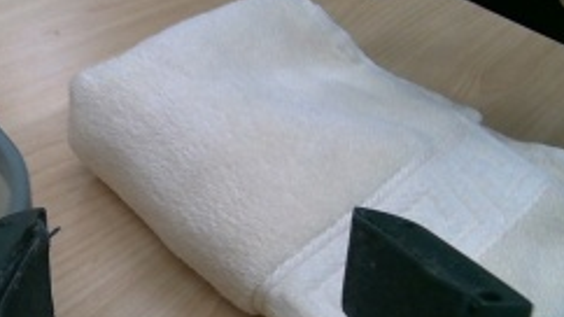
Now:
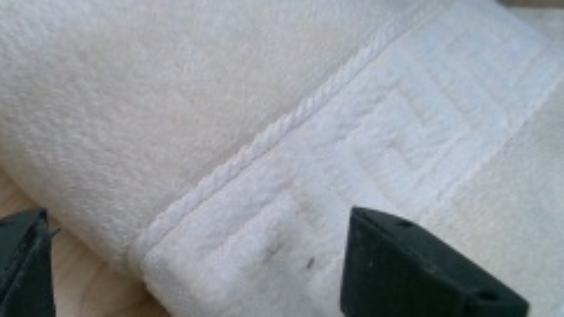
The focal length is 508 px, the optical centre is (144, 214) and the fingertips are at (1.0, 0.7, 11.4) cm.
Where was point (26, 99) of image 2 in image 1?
[189, 190]
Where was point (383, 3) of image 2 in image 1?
[416, 137]
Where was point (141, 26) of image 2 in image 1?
[264, 149]
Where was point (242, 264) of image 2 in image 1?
[331, 299]
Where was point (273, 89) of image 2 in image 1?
[348, 192]
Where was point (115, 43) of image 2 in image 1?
[248, 159]
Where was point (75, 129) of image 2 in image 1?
[224, 210]
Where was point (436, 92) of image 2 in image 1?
[454, 198]
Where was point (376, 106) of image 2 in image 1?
[414, 205]
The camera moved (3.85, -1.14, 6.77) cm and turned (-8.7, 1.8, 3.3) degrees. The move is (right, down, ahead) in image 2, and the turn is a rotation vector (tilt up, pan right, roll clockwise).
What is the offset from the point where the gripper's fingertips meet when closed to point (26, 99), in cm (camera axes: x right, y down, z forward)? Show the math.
In image 1: (189, 190)
Lens distortion: small
Corrected for the turn = (189, 190) rotated by (8.7, -1.8, -3.3) degrees = (170, 110)
Shift in x = 170 − 26 = 144 px
Pixels from centre = 170 − 144 = 26 px
Depth = (focal length × move right − pixels from centre × move ahead) ÷ shift = (508 × 3.85 − 26 × 6.77) ÷ 144 = (1955.8 − 176.02) ÷ 144 = 1779.78 ÷ 144 = 12.4 cm
Right of the camera = (x − centre x) × depth ÷ focal length = (26 − 144) × 12.4 ÷ 508 = -2.9 cm
Down from the camera = (y − centre y) × depth ÷ focal length = (99 − 214) × 12.4 ÷ 508 = -2.8 cm
Offset = (right, down, depth) − fingertips = (-2.9, -2.8, 12.4) − (1.0, 0.7, 11.4) = (-3.9, -3.5, 1.0) cm
Would the fingertips close on that exact spot? no
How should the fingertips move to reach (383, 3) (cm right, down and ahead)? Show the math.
In image 1: (416, 137)
Lens distortion: small
Corrected for the turn = (416, 137) rotated by (8.7, -1.8, -3.3) degrees = (398, 42)
Shift in y = 42 − 3 = 39 px
Pixels from centre = 42 − 214 = -172 px
Depth = (focal length × move down − pixels from centre × move ahead) ÷ shift = (508 × (-1.14) − (-172) × 6.77) ÷ 39 = (-579.12 − (-1164.44)) ÷ 39 = 585.32 ÷ 39 = 15.0 cm
Right of the camera = (x − centre x) × depth ÷ focal length = (383 − 144) × 15.0 ÷ 508 = 7.1 cm
Down from the camera = (y − centre y) × depth ÷ focal length = (3 − 214) × 15.0 ÷ 508 = -6.2 cm
Offset = (right, down, depth) − fingertips = (7.1, -6.2, 15.0) − (1.0, 0.7, 11.4) = (6.1, -6.9, 3.6) cm
Would the fingertips close on that exact spot? no
